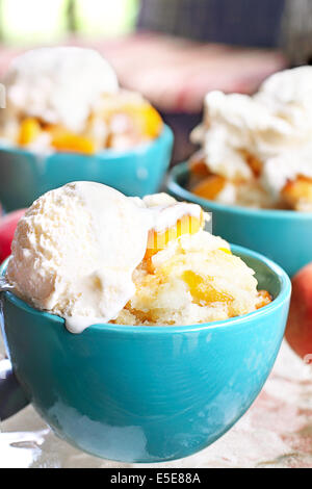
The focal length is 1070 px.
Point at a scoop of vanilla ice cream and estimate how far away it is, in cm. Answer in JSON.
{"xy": [85, 249], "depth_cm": 41.7}
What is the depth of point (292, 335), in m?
0.527
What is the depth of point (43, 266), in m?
0.415
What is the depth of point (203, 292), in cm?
42.5
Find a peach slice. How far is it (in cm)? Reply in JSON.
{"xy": [173, 233], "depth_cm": 43.5}
